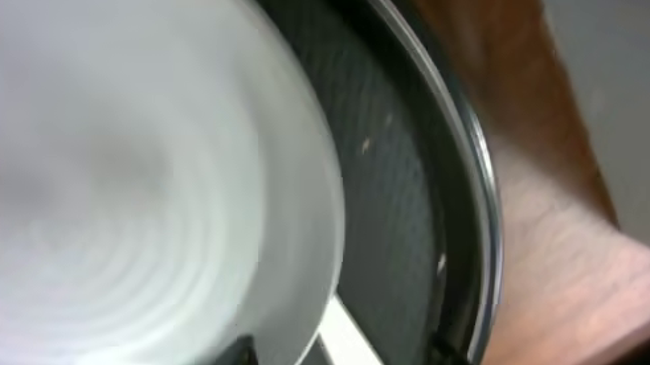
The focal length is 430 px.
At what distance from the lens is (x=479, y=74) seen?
159mm

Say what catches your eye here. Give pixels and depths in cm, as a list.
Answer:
- plate (92,192): 14.2 cm

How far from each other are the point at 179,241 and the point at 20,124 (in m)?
0.058

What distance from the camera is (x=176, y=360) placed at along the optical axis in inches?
6.53

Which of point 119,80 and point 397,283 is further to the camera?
point 397,283

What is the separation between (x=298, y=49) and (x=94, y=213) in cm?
8.6

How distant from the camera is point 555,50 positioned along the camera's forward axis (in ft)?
0.523

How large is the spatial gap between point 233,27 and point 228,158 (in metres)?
0.041

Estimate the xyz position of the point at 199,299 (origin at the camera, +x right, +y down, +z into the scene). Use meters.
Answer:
(-0.047, 0.044, 0.160)

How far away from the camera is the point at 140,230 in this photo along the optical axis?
0.486 feet

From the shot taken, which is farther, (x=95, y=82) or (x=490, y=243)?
(x=490, y=243)

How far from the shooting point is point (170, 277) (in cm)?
15.5

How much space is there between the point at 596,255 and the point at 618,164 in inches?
2.53

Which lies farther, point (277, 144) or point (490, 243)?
point (490, 243)

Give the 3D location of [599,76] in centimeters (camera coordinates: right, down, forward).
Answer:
(9.4, -3.7, 14.5)

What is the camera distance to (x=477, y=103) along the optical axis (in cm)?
16.4

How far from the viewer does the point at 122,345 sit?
162mm

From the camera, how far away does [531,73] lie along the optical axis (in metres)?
0.163
